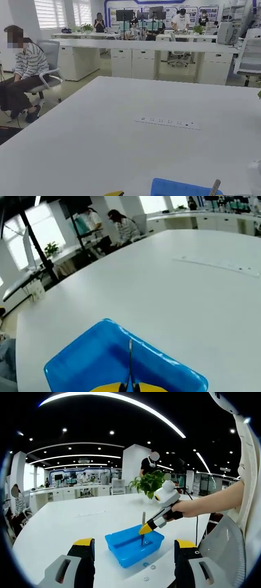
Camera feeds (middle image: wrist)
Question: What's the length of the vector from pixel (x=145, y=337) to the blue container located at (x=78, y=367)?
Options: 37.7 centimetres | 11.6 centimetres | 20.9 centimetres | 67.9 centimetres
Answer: 11.6 centimetres

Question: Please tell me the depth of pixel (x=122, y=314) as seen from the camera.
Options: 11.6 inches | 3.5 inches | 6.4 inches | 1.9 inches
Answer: 11.6 inches

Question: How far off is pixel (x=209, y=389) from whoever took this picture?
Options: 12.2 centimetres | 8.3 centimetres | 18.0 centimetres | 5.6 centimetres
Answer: 12.2 centimetres

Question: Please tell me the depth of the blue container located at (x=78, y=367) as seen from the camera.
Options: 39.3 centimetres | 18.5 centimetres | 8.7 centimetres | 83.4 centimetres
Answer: 18.5 centimetres

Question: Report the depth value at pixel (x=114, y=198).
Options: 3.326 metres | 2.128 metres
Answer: 3.326 metres

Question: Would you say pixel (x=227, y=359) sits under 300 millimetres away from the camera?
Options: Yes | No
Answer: Yes

